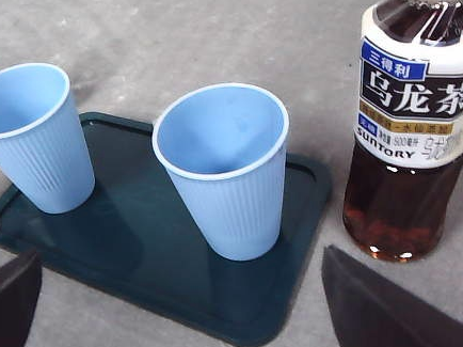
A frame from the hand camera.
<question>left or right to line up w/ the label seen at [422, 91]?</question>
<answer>right</answer>
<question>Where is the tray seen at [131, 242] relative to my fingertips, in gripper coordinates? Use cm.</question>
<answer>left 3.9 / down 12.9 / forward 21.3</answer>
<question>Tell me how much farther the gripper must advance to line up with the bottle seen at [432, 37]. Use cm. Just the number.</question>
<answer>10.9</answer>
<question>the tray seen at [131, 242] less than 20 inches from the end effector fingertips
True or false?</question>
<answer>true</answer>
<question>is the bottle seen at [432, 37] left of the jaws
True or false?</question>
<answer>false</answer>
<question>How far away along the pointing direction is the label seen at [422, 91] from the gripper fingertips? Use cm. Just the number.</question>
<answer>11.1</answer>
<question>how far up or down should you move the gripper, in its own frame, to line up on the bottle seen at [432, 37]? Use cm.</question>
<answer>up 4.1</answer>
